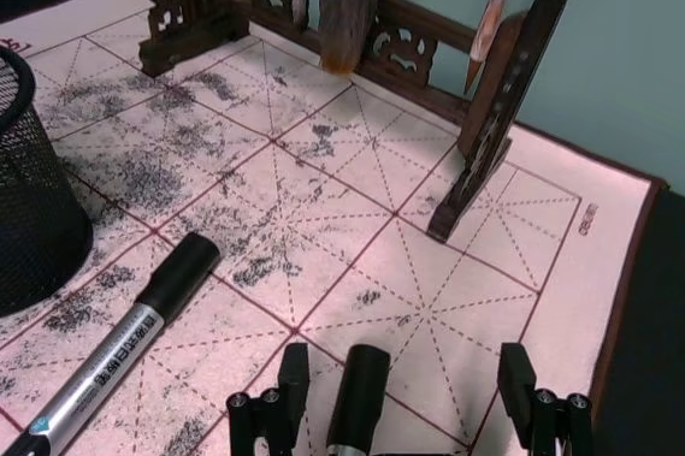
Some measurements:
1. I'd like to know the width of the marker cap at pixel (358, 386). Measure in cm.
1.9 cm
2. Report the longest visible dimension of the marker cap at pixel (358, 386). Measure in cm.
4.3 cm
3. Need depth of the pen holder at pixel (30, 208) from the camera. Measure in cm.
20.3 cm
